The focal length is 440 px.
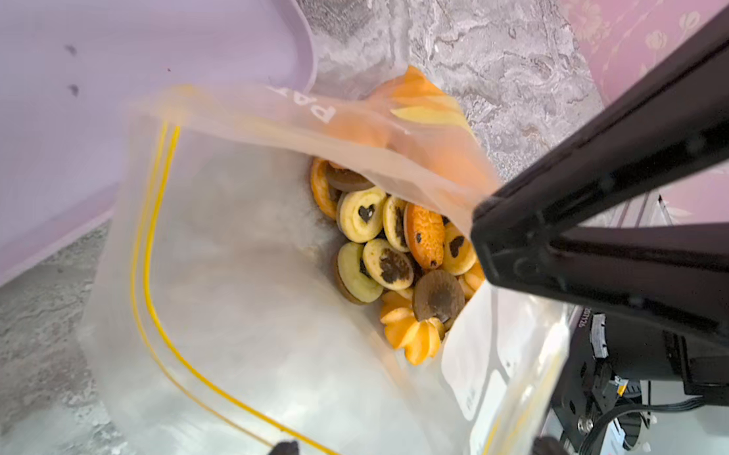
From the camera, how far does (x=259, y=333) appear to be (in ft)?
0.678

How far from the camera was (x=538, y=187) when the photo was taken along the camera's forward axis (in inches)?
3.28

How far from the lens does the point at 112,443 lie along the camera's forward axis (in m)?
0.169

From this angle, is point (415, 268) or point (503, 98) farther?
point (503, 98)

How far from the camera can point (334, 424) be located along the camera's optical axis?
0.724 feet

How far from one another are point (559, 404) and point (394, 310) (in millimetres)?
182

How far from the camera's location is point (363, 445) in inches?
8.98

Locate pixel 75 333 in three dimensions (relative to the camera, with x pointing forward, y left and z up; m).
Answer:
(0.168, 0.098, -0.034)

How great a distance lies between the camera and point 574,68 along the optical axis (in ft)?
1.573

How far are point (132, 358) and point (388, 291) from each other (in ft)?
0.379

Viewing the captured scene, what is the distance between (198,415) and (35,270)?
7.5 centimetres

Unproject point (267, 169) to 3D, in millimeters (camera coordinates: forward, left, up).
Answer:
(222, 46, 27)

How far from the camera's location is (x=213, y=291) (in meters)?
0.197

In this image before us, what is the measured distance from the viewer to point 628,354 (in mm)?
356

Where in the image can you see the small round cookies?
(389, 259)

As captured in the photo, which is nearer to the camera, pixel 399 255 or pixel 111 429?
pixel 111 429

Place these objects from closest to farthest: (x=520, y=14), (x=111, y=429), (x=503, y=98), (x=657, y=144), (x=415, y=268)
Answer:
(x=657, y=144)
(x=111, y=429)
(x=415, y=268)
(x=503, y=98)
(x=520, y=14)

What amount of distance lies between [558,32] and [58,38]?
463 millimetres
